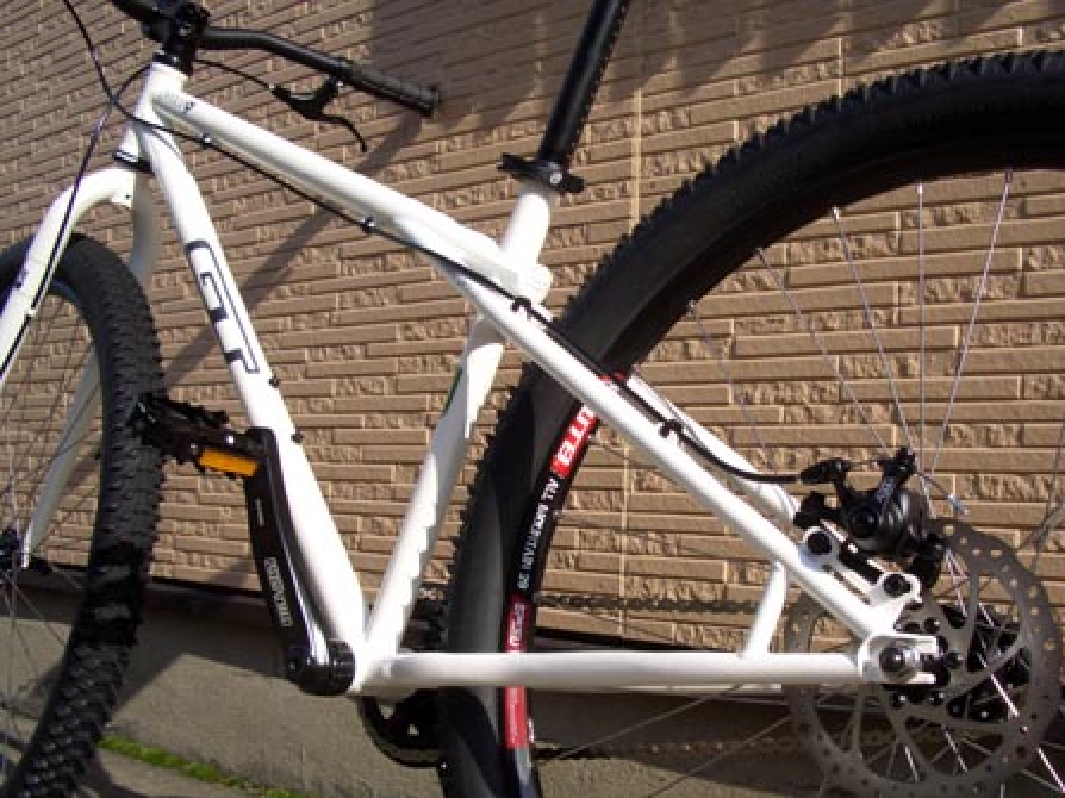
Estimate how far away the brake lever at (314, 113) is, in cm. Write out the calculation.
Edges: (268, 89), (367, 147)
True size ≈ 14.1 cm
Apparent size = √((367 - 268)² + (147 - 89)²) = 115 px
Focal length ≈ 1200 px
Depth = focal length · true size / apparent size = 1200 · 14.1 / 115 = 147.1 cm
